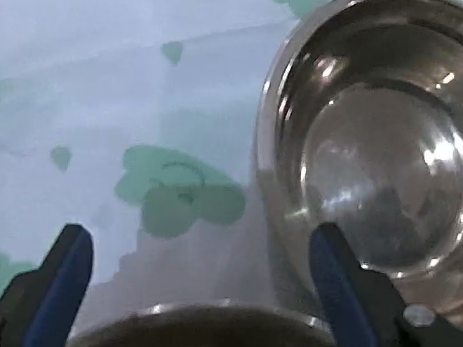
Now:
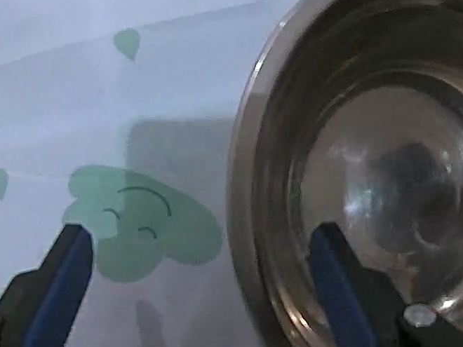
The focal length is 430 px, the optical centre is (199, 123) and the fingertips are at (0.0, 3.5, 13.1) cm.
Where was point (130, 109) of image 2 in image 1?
[174, 101]
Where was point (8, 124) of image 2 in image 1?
[72, 110]
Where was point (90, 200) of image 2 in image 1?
[139, 172]
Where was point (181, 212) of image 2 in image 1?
[213, 183]
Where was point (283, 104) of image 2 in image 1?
[289, 102]
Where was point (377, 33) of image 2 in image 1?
[365, 46]
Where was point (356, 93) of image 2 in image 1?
[350, 94]
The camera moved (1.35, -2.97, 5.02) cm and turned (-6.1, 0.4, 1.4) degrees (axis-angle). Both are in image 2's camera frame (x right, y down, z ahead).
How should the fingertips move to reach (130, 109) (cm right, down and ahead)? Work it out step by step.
In image 1: (174, 101)
Lens distortion: small
With the camera's turn undone = (174, 101) rotated by (6.1, -0.4, -1.4) degrees = (170, 55)
Disparity in y = 55 - 109 = -54 px
Pixels from centre = 55 - 123 = -68 px
Depth = (focal length × move down - pixels from centre × move ahead) / disparity = (430 × (-2.97) - (-68) × 5.02) / (-54) = (-1277.1 - (-341.36)) / (-54) = -935.74 / (-54) = 17.3 cm
Right of the camera = (x - centre x) × depth / focal length = (130 - 199) × 17.3 / 430 = -2.8 cm
Down from the camera = (y - centre y) × depth / focal length = (109 - 123) × 17.3 / 430 = -0.6 cm
From the fingertips = (right, down, depth) - fingertips = (-2.8, -0.6, 17.3) - (0.0, 3.5, 13.1) = (-2.8, -4.1, 4.2) cm
Between the fingers? no
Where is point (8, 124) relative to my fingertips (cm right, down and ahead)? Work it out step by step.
In image 1: (72, 110)
Lens distortion: too large to triangulate
Depth ≈ 17.9 cm
Right of the camera ≈ -8.6 cm
Down from the camera ≈ 0.0 cm
From the fingertips = (right, down, depth) - fingertips = (-8.6, 0.0, 17.9) - (0.0, 3.5, 13.1) = (-8.6, -3.5, 4.8) cm
Between the fingers? no
